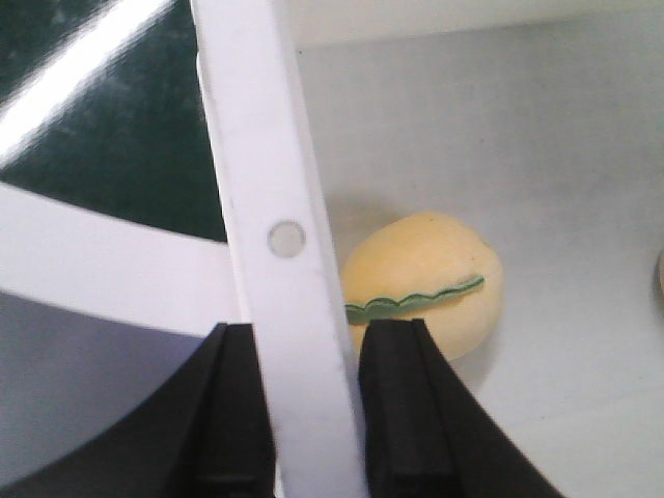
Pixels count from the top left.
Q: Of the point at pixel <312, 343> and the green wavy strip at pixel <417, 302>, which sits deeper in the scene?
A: the green wavy strip
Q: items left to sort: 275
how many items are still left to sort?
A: there are 275 items left to sort.
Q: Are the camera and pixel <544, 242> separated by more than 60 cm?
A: no
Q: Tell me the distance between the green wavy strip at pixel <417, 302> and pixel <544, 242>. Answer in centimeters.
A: 14.3 cm
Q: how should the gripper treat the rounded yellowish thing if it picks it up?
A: gently, without squeezing hard
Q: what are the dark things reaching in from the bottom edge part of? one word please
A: gripper
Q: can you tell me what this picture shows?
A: it's a close-up of a white bar with a round disc on it, with dark gripper fingers at the bottom and a rounded yellow-orange object with a wavy green strip on a pale grey surface behind it.
